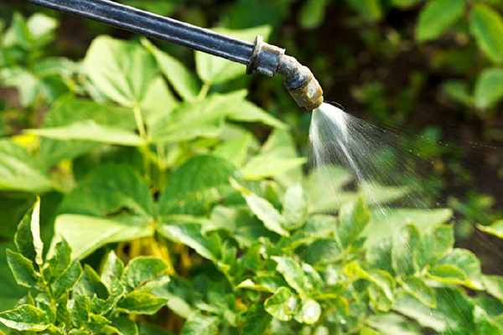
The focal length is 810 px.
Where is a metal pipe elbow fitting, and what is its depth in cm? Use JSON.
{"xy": [289, 71], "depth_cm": 51.0}
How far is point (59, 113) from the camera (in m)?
0.750
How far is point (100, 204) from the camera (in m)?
0.678
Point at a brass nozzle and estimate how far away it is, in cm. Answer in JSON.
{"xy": [301, 84], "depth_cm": 51.5}
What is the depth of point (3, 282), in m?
0.638
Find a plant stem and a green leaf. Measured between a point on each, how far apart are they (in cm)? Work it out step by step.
Plant stem: pixel (145, 139), depth ≈ 69.5 cm
Green leaf: pixel (90, 134), depth ≈ 66.5 cm
Difference across the image ≈ 4.1 cm
Depth difference = 69.5 - 66.5 = 3.0 cm
Straight-line distance = √(difference across the image² + depth difference²) = √(4.1² + 3.0²) = 5.1 cm
